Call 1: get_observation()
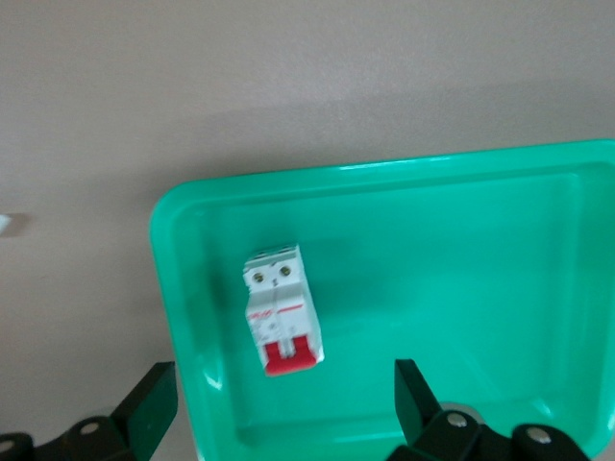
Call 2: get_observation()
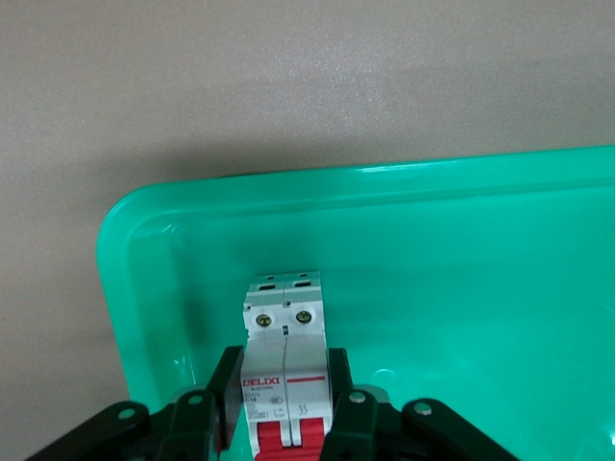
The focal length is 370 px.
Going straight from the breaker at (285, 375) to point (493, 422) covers 17 cm.
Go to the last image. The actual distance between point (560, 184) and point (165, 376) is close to 23 cm.
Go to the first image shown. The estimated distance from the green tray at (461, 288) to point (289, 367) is 15 cm.
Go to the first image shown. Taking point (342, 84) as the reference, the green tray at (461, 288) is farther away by 4 cm.
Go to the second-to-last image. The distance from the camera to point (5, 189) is 27 cm.
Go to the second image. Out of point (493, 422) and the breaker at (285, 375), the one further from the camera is point (493, 422).
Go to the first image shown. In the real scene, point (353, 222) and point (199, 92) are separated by 14 cm, point to point.
